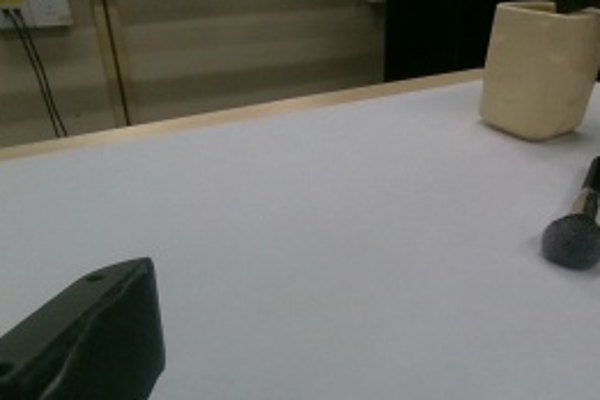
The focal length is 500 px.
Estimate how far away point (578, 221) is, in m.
0.286
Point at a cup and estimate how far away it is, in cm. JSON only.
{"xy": [548, 44], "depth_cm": 41.1}
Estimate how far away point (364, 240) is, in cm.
30.8
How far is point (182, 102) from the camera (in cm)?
155.6
